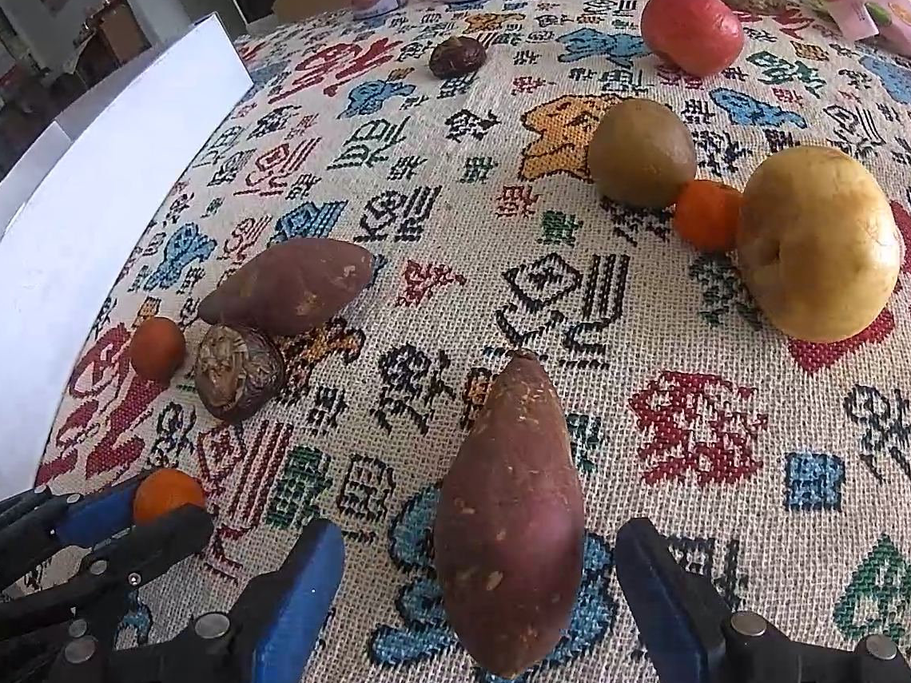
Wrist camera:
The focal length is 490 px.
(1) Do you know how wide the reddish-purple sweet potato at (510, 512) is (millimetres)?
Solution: 38
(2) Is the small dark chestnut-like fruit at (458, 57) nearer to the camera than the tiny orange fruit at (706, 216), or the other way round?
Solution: tiny orange fruit
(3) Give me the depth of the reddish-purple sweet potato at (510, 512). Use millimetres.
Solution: 113
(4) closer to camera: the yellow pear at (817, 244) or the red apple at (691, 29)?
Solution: yellow pear
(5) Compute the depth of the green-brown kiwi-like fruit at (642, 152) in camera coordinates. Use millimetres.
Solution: 170
